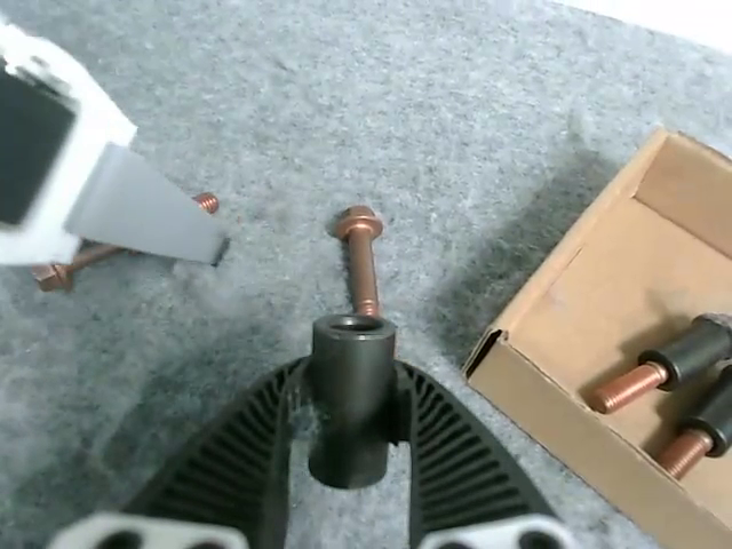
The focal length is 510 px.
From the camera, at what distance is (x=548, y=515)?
0.261 feet

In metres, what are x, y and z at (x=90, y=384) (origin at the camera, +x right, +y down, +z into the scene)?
(-0.096, 0.037, 0.173)

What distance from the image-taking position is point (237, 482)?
3.35 inches

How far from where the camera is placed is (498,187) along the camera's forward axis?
0.848ft

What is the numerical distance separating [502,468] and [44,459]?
0.144 m

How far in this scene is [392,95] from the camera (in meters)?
0.287

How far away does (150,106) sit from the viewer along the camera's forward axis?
252mm

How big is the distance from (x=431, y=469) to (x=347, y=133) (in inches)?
8.06

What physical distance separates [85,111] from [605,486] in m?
0.183

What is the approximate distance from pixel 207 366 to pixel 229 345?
1.0cm

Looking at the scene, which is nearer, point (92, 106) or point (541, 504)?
point (541, 504)

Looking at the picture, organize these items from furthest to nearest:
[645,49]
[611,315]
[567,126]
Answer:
[645,49], [567,126], [611,315]

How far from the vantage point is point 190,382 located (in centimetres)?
17.8

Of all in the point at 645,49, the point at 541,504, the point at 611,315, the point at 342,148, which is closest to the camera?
the point at 541,504

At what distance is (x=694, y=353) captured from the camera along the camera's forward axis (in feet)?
0.652

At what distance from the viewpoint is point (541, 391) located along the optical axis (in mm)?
163

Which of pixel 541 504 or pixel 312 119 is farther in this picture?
pixel 312 119

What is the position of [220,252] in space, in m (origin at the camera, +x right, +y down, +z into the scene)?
(-0.053, -0.007, 0.169)

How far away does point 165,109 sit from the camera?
0.831 feet

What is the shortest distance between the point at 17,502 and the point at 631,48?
41.4 centimetres

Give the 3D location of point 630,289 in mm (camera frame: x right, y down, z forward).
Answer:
(112, 7, 231)

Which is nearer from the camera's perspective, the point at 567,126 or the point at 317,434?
the point at 317,434
